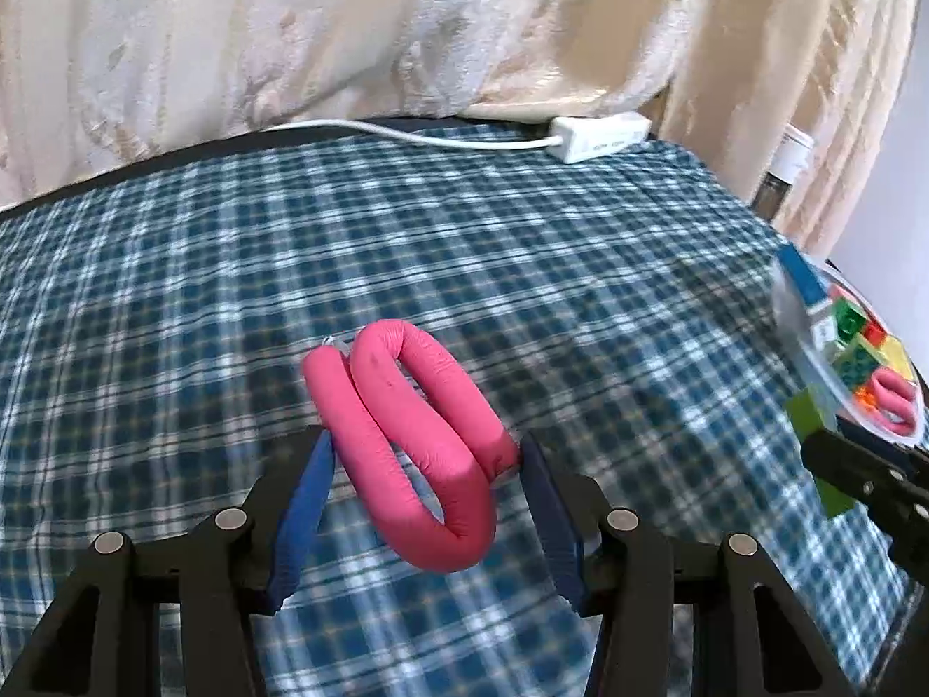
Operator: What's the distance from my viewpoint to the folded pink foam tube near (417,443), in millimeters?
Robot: Maybe 111 mm.
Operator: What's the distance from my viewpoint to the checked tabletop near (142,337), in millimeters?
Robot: Maybe 210 mm.
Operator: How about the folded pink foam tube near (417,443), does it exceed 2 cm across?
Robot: Yes
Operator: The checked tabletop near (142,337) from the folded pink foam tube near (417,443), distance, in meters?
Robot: Straight line: 0.190 m.
